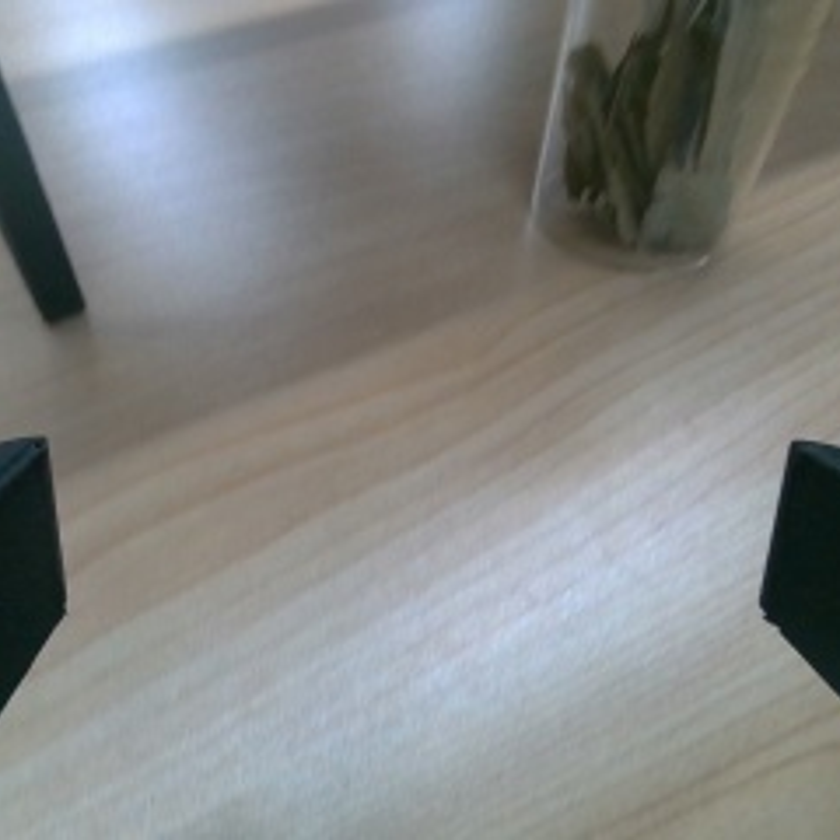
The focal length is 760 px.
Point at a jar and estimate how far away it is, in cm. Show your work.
Pixel: (677, 68)
Opposite edges: (554, 99), (771, 140)
Apparent span = √((771 − 554)² + (140 − 99)²) = 221 px
Real span ≈ 6.0 cm
Depth = focal length × real span ÷ apparent span = 760 × 6.0 ÷ 221 = 20.6 cm
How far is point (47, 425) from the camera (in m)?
0.198
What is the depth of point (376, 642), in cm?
15.9
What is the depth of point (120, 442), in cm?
19.4
